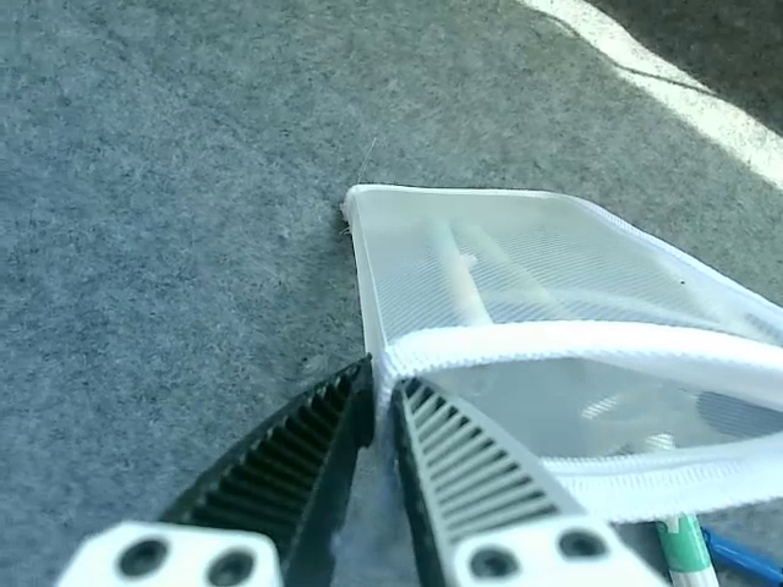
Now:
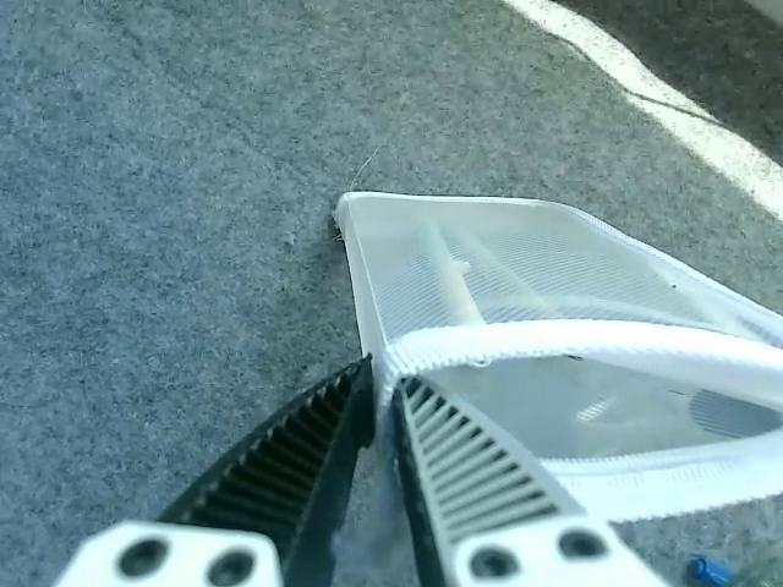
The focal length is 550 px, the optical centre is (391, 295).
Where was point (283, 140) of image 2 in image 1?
[273, 133]
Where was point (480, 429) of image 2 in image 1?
on the gripper
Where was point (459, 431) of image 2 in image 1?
on the gripper
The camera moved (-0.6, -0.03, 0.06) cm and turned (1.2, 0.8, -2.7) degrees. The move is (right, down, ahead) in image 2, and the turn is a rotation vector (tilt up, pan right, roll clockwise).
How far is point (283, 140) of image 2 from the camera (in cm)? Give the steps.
In image 1: (273, 133)
Lens distortion: small
Without the rotation = (273, 133) rotated by (-1.2, -0.8, 2.7) degrees = (273, 139)
Shift in x = 273 - 283 = -10 px
Pixels from centre = 273 - 391 = -118 px
Depth = (focal length × move right - pixels from centre × move ahead) / shift = (550 × (-0.6) - (-118) × 0.06) / (-10) = (-330 - (-7.08)) / (-10) = -322.92 / (-10) = 32.3 cm
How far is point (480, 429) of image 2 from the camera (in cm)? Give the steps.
In image 1: it moves with the camera, so can't triangulate
Estimated depth ≈ 10.7 cm
